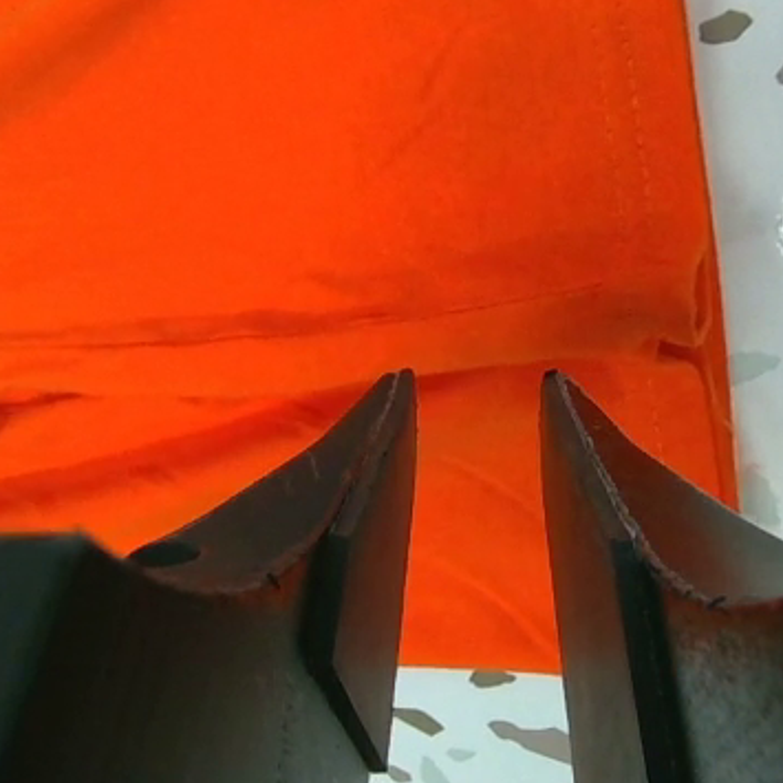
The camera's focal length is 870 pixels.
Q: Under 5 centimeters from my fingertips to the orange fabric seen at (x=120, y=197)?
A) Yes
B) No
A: B
